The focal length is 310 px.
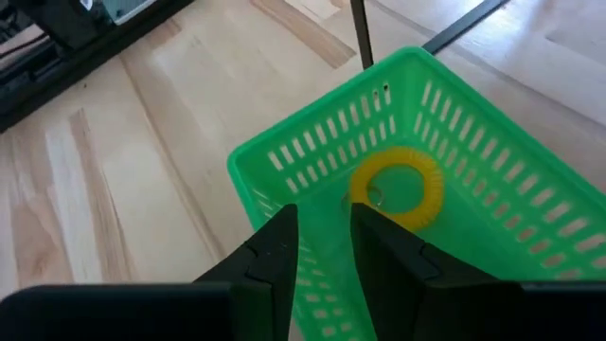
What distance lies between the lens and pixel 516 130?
122 millimetres

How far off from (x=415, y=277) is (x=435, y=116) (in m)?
0.120

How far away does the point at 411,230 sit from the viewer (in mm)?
163

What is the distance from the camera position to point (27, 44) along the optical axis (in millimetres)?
383

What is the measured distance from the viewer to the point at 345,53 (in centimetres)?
24.3

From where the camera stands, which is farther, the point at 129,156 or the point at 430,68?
the point at 129,156

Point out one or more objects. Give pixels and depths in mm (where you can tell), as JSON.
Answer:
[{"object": "green tray", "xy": [302, 134], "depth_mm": 160}, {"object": "yellow coiled band", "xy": [398, 189]}]

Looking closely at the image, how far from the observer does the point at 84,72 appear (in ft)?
1.071

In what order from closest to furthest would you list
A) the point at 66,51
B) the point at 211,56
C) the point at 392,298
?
the point at 392,298 → the point at 211,56 → the point at 66,51

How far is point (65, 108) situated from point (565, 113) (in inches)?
16.56

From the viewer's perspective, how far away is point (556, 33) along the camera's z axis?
200 millimetres

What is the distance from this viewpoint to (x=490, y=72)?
201 mm

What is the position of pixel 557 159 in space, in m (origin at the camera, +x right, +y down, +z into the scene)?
(0.095, -0.004, 0.114)

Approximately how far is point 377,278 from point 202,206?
0.160 m

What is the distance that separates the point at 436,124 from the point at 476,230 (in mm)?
59

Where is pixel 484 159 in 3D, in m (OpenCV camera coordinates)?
(0.085, -0.005, 0.142)

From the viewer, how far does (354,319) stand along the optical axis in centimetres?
15.5

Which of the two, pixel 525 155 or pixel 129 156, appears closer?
pixel 525 155
